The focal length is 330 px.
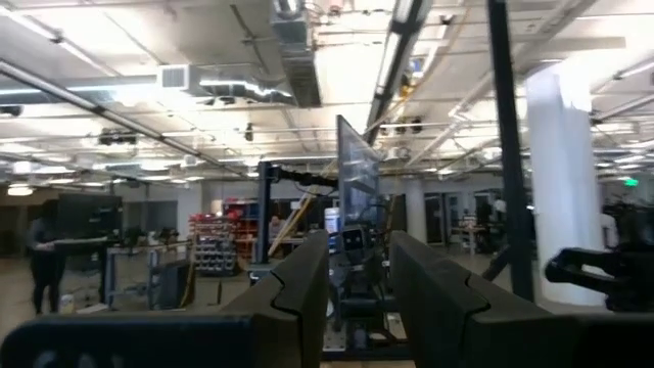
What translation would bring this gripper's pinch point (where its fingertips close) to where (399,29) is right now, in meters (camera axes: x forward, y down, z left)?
(1.961, -1.013, -0.424)

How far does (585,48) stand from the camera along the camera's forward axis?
276.8 cm

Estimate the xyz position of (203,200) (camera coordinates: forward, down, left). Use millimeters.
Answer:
(4627, 191, 1765)

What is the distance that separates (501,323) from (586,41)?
3685mm

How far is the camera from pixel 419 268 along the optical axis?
0.257ft

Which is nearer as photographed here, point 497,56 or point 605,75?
point 497,56

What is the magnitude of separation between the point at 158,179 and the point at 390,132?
10.589 feet

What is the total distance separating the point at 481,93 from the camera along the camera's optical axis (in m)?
3.22

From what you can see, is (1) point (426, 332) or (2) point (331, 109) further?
(2) point (331, 109)

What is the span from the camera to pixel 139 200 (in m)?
4.55

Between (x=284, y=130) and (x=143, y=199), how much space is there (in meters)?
2.19

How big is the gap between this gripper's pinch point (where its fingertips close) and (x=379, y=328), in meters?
0.61

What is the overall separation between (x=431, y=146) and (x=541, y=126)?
146.1cm

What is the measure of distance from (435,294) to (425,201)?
14.285 ft

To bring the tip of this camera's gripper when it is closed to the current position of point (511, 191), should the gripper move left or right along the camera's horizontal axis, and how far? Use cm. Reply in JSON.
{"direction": "right", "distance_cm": 36.2}

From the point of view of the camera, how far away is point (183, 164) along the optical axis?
455.5 centimetres

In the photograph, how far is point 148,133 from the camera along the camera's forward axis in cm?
404.1

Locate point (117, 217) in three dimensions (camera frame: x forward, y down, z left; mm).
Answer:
(4313, 395, 2798)

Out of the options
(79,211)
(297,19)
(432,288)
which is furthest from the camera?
(79,211)

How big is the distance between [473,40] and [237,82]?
206.6 centimetres

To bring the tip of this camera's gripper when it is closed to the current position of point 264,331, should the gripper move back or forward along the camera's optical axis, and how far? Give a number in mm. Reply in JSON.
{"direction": "back", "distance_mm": 74}

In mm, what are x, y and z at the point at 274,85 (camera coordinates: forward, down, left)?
(3148, -969, 529)

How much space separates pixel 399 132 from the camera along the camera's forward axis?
4254mm

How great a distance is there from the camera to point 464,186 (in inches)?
167.98

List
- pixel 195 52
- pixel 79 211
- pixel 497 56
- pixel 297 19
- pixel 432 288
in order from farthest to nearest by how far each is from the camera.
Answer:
pixel 79 211 → pixel 195 52 → pixel 297 19 → pixel 497 56 → pixel 432 288

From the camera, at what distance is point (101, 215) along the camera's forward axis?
4.12 m

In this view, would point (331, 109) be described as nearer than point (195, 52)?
No
